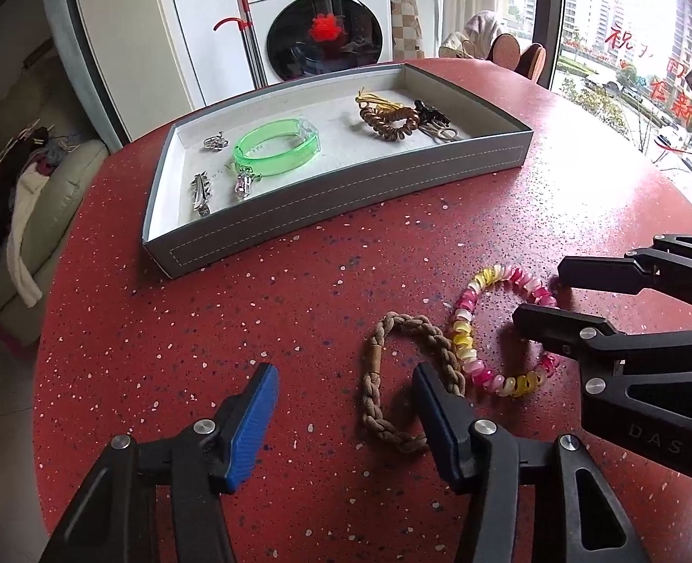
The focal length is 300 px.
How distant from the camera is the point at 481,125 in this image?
237mm

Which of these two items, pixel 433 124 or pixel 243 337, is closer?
pixel 243 337

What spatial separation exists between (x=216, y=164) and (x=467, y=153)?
8.33 inches

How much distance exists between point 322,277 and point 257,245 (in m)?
0.05

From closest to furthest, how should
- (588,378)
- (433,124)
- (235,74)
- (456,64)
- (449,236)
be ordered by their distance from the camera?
(588,378) → (449,236) → (433,124) → (456,64) → (235,74)

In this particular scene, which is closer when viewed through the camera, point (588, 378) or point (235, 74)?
point (588, 378)

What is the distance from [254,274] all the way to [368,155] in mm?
131

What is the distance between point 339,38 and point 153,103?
0.78 m

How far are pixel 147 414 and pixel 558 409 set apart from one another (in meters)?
0.21

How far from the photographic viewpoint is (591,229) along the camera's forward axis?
6.61 inches

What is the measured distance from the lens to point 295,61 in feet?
3.25

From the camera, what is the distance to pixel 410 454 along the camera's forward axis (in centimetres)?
10.6

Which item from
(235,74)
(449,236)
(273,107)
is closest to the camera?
(449,236)

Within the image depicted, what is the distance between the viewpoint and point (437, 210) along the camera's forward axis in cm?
18.5

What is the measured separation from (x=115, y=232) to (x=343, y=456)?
27.0cm

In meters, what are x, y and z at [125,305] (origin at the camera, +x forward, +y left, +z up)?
(0.166, 0.153, -0.015)

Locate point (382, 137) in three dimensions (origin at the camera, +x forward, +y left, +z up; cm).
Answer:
(23.8, -3.2, 12.6)

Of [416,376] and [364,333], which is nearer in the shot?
[416,376]

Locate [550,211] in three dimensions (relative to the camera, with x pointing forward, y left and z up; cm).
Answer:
(18.0, -15.2, 5.4)

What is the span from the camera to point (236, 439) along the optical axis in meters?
0.07

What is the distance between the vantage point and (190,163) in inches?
9.99

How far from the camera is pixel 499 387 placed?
11.2 cm

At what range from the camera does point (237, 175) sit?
0.734 feet
